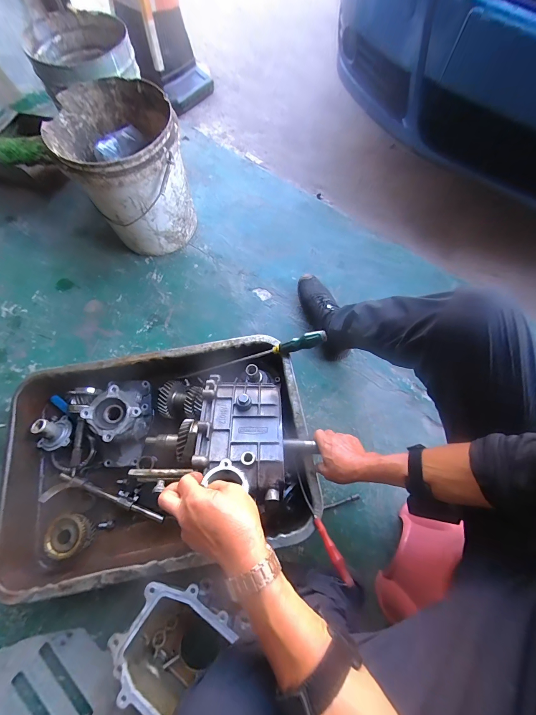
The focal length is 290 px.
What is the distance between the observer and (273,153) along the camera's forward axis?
46.82 inches

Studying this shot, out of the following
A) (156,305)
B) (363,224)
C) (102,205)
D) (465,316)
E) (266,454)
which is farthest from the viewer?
(363,224)

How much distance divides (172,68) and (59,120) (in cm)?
79.5

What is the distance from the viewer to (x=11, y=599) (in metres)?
0.521

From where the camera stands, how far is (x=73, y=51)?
78.8 cm

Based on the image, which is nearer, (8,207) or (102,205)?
(102,205)

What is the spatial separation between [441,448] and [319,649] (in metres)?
0.277

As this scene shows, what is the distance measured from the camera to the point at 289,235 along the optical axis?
94.0 centimetres

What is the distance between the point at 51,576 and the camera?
1.924ft

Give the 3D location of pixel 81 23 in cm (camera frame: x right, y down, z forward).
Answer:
(-48.8, -87.4, 77.0)

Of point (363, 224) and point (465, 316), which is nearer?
point (465, 316)

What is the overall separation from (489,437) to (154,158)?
793 mm

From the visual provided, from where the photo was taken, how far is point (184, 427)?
23.72 inches

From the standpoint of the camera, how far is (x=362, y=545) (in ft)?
2.072

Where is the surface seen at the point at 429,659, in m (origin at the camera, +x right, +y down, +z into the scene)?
(0.168, 0.314, 0.306)

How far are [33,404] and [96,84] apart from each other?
76.0 centimetres

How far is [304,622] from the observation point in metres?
0.267

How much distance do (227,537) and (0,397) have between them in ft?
2.563

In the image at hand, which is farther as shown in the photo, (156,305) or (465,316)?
(156,305)

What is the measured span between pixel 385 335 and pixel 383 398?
0.946ft

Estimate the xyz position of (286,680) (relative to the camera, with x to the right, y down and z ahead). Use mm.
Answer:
(15, 272, 248)

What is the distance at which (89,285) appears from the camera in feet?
2.726

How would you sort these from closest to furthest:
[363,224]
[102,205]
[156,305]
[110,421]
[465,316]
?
[465,316]
[110,421]
[102,205]
[156,305]
[363,224]
